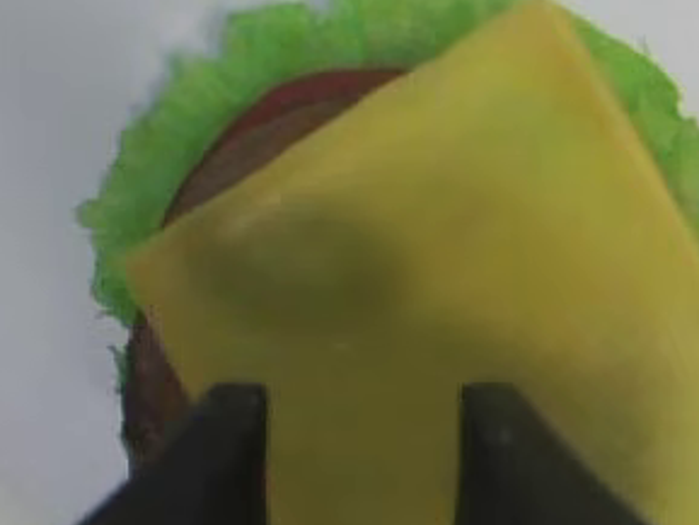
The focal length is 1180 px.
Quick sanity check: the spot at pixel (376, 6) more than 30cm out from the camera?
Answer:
no
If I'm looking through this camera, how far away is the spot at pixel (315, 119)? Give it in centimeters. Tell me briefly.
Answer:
Estimated at 18.4cm.
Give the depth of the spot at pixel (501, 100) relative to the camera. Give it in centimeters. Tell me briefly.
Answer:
Roughly 17.0cm.
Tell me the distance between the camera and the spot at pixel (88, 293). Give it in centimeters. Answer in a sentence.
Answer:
It's about 24.6cm away.
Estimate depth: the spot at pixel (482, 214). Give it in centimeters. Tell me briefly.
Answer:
17.2cm.
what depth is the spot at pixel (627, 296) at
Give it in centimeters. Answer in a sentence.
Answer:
The depth is 16.9cm.
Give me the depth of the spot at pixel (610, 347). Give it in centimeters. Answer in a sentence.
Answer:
It's about 17.0cm away.
